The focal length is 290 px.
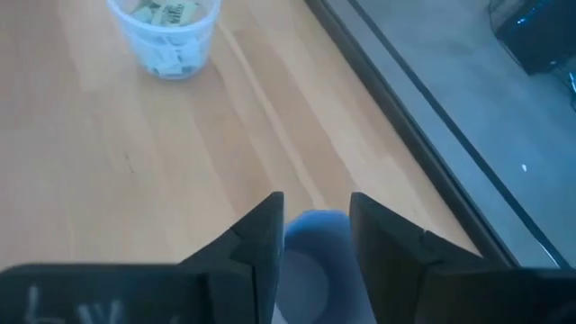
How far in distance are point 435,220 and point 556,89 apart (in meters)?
2.674

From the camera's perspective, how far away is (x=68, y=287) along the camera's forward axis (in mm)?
33

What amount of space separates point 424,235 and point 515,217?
188.4cm

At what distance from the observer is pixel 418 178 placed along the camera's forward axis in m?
0.358

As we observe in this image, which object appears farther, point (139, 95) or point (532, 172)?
point (532, 172)

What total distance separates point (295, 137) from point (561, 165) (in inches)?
88.44

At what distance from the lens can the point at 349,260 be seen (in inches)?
8.95

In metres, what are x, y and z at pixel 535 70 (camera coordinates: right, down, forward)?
(1.817, -0.658, 2.118)

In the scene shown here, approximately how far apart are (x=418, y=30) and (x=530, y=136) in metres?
1.022

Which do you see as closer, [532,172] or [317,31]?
[317,31]

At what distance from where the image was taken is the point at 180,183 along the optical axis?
28.2cm

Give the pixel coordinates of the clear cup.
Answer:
(166, 31)

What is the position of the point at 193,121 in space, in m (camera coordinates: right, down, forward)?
(-0.104, -0.041, 0.315)

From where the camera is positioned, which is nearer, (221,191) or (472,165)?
(221,191)

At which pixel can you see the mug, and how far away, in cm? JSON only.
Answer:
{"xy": [315, 262], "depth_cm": 27.3}

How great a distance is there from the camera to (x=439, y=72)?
1.911 m

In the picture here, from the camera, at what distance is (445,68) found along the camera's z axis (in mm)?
1943

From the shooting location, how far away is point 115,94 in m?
0.306

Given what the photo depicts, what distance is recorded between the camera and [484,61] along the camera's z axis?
6.897 feet
